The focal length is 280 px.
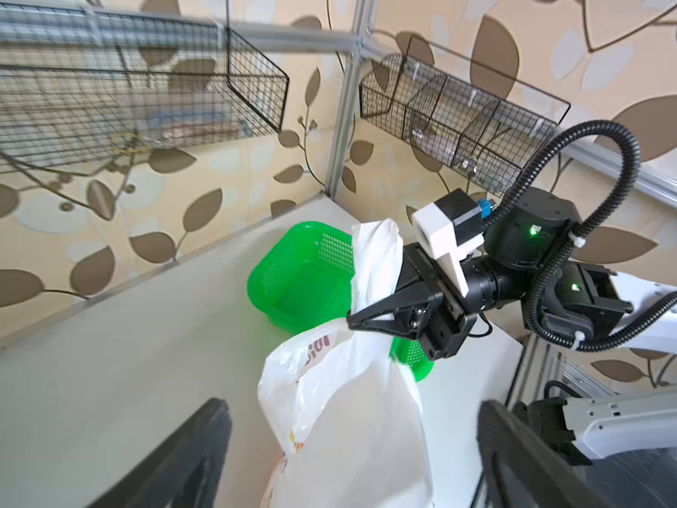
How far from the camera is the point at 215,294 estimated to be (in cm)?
62.2

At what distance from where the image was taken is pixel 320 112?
0.765 m

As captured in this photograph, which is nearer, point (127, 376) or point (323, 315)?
point (127, 376)

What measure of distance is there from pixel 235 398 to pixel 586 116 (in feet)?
2.548

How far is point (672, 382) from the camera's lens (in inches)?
21.96

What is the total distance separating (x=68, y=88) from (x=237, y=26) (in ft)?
0.850

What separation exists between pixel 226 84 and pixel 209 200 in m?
0.239

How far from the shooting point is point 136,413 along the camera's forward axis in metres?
0.453

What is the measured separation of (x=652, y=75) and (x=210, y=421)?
27.66 inches

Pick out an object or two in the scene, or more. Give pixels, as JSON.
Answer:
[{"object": "green mesh basket", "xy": [301, 281]}]

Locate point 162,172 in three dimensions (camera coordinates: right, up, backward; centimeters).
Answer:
(-32.8, 14.2, -55.1)

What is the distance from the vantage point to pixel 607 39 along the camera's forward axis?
43.5 centimetres

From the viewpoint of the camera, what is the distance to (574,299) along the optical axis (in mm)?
266

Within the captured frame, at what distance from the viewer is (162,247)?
2.077ft

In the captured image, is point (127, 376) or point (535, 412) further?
point (127, 376)

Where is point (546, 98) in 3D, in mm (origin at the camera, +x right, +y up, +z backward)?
(396, 276, -512)

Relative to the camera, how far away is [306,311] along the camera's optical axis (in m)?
0.627
